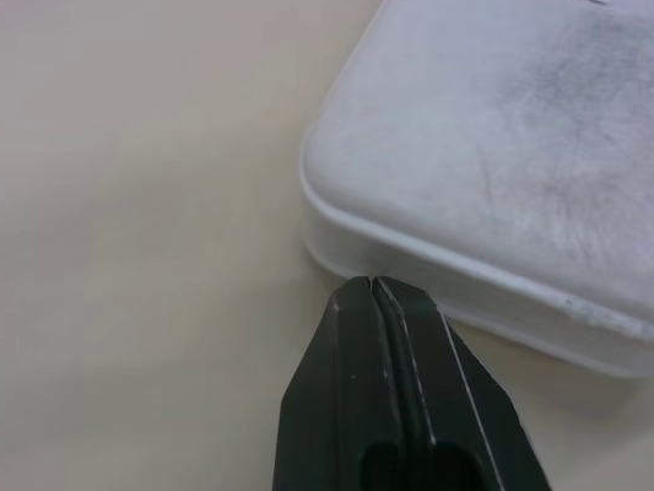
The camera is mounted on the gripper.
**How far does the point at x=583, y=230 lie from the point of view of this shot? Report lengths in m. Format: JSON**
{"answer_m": 0.083}

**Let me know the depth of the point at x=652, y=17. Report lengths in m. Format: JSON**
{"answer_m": 0.111}

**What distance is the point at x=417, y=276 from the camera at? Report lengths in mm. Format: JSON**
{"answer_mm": 93}

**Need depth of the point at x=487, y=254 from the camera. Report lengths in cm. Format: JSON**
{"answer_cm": 8.3}

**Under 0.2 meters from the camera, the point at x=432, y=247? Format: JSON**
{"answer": true}

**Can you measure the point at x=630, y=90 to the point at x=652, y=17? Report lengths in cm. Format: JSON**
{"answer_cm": 2.5}

